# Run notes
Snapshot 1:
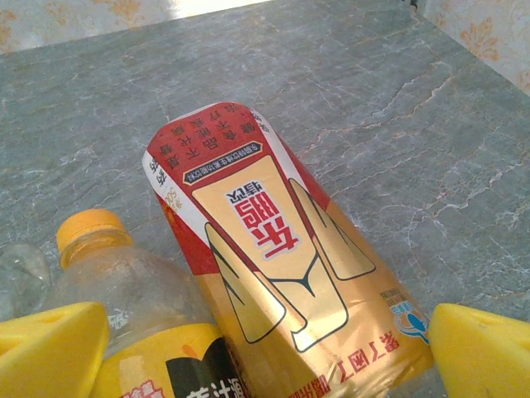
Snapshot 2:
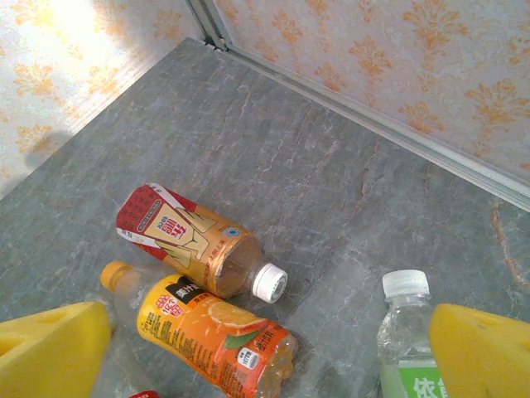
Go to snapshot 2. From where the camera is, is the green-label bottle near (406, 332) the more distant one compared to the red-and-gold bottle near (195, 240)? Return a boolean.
false
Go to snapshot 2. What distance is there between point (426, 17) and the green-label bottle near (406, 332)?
I'd say 0.257 metres.
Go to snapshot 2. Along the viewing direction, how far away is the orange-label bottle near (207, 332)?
Roughly 0.246 metres.
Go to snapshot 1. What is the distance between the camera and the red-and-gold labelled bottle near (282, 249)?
Estimated at 0.107 metres.
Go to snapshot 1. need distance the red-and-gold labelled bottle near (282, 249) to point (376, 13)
The distance is about 0.342 metres.
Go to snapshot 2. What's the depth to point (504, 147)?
Roughly 0.317 metres from the viewpoint.
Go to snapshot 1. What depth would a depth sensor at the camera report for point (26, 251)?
Close to 0.192 metres.
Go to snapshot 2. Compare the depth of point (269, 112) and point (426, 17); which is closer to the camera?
Pretty sure it's point (426, 17).
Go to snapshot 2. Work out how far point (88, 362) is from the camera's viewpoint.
Depth: 0.084 metres.
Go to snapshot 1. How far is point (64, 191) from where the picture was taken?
About 0.225 metres.
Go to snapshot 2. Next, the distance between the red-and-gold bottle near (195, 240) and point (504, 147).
I get 0.312 metres.
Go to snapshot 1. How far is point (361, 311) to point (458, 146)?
Looks like 0.174 metres.
